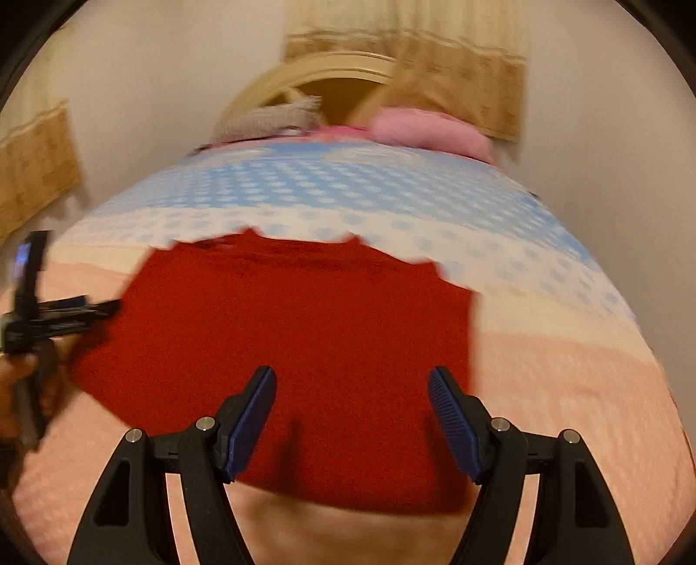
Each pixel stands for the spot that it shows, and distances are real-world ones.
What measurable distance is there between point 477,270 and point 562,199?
1831 mm

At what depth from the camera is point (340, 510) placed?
118mm

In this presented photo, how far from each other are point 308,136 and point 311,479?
4.482 ft

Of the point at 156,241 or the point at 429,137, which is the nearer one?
the point at 156,241

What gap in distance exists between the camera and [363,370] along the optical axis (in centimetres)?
19.4

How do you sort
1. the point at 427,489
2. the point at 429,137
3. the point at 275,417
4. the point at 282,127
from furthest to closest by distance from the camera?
1. the point at 282,127
2. the point at 429,137
3. the point at 275,417
4. the point at 427,489

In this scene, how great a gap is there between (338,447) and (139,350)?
0.654 ft

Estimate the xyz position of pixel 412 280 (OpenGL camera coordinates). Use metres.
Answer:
(0.067, 0.020, -0.282)

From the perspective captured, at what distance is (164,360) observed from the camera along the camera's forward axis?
7.36 inches

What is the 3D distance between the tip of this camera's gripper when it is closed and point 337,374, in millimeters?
66

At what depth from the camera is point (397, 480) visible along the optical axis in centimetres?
13.1

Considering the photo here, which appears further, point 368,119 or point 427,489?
point 368,119

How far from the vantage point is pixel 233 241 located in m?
0.324

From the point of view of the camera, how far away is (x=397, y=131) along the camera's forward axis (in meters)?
0.964

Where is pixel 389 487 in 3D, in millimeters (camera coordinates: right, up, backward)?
(23, -110, -128)

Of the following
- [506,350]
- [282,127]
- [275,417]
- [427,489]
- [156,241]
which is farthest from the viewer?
[282,127]

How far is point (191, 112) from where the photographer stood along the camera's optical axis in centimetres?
141.9

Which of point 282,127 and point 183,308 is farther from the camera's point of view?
point 282,127

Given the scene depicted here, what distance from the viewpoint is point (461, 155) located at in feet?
3.176

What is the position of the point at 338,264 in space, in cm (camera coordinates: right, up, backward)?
(-1.3, 4.0, -29.9)

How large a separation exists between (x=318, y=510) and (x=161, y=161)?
8.086 feet

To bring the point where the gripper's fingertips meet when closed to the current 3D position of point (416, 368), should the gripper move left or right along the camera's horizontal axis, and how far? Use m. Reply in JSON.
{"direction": "right", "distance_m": 0.048}

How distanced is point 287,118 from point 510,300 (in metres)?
1.471

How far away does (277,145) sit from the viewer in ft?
3.163

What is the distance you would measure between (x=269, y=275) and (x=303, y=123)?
4.491 ft

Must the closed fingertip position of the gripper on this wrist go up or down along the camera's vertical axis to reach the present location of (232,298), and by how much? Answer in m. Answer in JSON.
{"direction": "up", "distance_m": 0.038}

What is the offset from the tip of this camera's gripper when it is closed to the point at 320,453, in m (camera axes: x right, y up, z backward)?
(-0.020, -0.059, -0.016)
